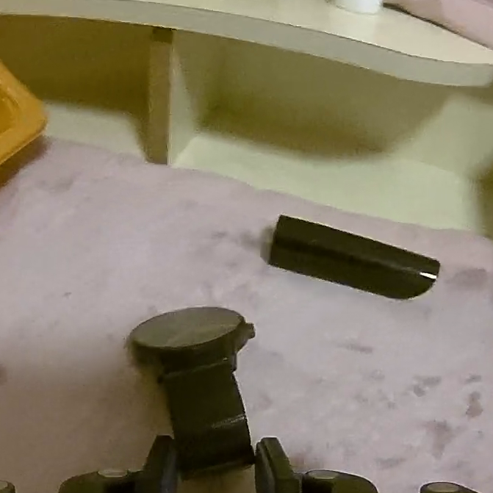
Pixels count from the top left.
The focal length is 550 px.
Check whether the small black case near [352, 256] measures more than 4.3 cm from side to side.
No.

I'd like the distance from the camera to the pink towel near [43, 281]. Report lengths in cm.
23.7 cm.

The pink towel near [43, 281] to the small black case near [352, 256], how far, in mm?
138 mm.

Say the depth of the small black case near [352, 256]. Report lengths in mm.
241 mm.

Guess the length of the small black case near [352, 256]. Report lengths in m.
0.079 m.

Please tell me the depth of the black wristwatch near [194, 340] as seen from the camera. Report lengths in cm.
18.4 cm.

